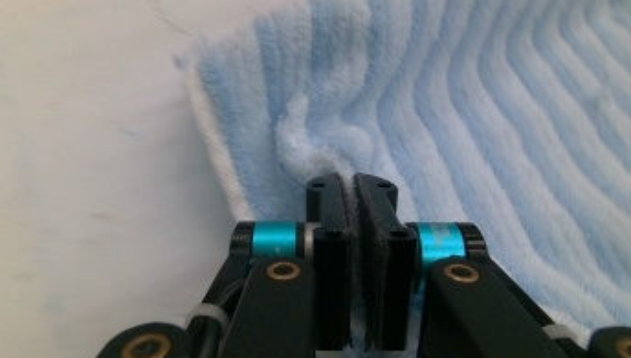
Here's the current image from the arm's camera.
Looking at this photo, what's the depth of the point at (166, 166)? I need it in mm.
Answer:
143 millimetres.
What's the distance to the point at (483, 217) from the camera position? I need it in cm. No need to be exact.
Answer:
13 centimetres.
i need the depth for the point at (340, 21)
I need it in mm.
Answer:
135 millimetres.
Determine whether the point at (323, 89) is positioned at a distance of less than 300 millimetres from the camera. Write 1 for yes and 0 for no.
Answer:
1
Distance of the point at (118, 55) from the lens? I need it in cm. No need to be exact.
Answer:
17 centimetres.
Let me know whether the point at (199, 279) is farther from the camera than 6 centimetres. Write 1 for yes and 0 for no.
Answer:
1
